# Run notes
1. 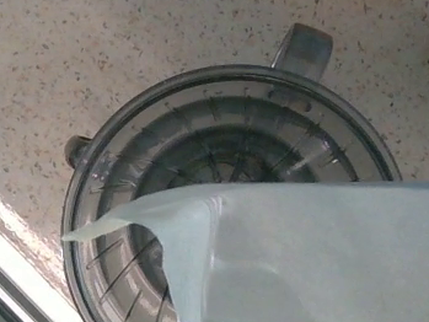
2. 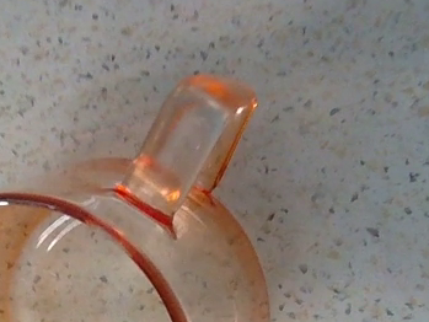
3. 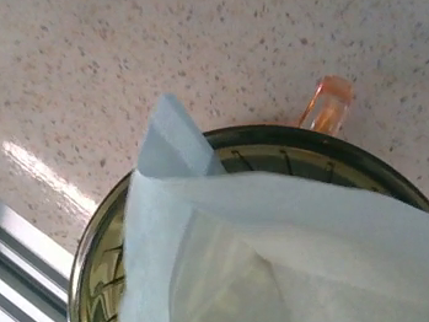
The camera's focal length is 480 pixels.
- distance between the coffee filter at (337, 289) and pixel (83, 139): 21.5 cm
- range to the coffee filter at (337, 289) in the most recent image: 11.9 cm
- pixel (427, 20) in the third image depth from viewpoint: 26.8 cm
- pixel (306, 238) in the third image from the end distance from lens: 12.9 cm
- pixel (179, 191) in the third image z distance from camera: 9.8 cm
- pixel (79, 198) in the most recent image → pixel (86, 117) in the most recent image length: 5.1 cm
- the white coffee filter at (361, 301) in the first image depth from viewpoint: 13.1 cm
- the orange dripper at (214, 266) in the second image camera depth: 16.2 cm
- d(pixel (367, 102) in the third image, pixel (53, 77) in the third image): 18.6 cm
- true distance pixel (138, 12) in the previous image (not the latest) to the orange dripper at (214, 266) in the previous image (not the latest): 9.7 cm
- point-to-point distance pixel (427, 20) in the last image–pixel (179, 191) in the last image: 22.3 cm
